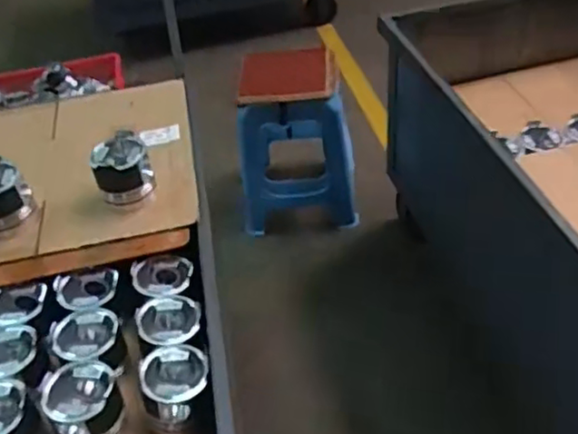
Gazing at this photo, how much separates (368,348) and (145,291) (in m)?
0.681

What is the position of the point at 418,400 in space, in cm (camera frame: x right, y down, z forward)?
(31.1, 44.1, 153.0)

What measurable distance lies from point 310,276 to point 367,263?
170mm

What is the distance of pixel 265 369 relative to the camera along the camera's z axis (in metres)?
1.486

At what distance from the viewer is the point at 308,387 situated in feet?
4.935

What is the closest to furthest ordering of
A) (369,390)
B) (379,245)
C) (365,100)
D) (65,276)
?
(65,276), (369,390), (379,245), (365,100)

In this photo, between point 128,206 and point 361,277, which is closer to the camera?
point 128,206

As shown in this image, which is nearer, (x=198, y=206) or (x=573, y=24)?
(x=198, y=206)

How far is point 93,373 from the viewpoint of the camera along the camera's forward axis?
0.943 metres

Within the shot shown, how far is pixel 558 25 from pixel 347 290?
34.54 inches

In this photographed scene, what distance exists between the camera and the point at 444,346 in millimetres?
1576

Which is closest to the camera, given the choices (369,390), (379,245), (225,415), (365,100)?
(225,415)

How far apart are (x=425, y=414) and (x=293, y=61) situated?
101.2cm

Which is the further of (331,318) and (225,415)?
(331,318)

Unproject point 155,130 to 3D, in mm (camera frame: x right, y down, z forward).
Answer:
(-267, -174, 1300)

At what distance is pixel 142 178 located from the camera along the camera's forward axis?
1.132 meters

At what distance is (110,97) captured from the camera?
140.6 centimetres

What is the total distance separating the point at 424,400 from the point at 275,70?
96.8 centimetres

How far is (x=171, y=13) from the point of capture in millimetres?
1470

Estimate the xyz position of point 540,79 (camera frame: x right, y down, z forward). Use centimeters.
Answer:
(67.1, -36.7, 168.8)

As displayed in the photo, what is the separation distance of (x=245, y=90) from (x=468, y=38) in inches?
24.25

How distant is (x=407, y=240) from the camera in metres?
1.786

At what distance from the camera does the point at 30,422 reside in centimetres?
90.0
